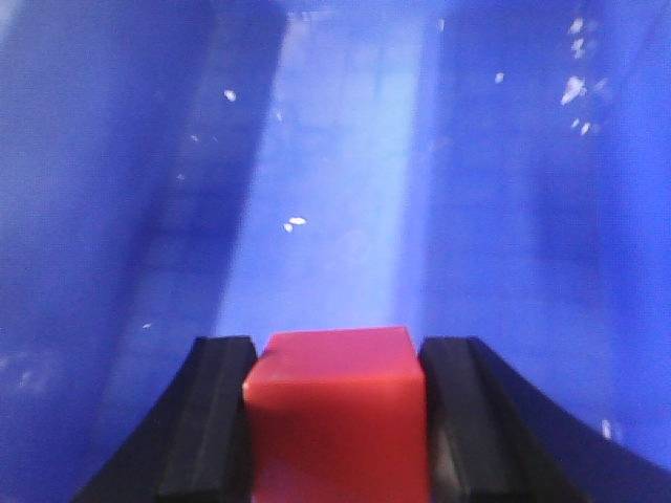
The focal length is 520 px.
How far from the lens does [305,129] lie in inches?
16.39

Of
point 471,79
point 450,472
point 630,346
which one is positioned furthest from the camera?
point 471,79

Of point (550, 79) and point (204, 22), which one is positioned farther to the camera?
point (204, 22)

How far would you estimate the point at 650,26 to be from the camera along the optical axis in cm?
29.0

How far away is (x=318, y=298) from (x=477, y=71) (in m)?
0.22

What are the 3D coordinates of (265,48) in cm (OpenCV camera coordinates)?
(-6.1, -16.4, 46.1)

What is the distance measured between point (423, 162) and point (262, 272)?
0.14 meters

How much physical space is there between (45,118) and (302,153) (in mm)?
178

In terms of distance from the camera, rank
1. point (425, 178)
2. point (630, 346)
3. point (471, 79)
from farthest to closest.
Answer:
point (471, 79)
point (425, 178)
point (630, 346)

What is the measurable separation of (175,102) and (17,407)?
245 millimetres

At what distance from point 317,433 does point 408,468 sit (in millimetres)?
18

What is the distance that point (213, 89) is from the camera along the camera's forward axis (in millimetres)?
448

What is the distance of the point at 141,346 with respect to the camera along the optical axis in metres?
0.35

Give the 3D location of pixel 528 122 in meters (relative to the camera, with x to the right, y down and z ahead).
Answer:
(0.144, -0.083, 0.386)

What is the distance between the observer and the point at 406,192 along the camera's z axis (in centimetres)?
37.7

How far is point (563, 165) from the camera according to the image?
1.200 feet

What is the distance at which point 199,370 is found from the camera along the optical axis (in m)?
0.10

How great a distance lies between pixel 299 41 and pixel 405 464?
424mm

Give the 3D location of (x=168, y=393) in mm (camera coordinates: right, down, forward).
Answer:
(-29, 28, 92)

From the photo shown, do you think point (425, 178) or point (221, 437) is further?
point (425, 178)

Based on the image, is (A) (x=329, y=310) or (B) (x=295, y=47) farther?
(B) (x=295, y=47)

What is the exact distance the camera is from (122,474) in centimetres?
7.1

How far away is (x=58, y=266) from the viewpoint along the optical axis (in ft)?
0.99
